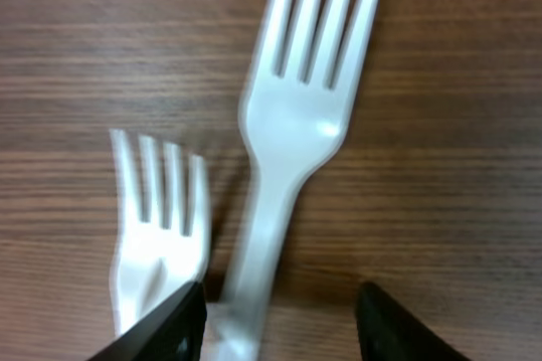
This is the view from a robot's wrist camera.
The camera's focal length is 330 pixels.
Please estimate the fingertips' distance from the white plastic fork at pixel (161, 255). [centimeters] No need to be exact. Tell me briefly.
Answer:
Roughly 4 cm.
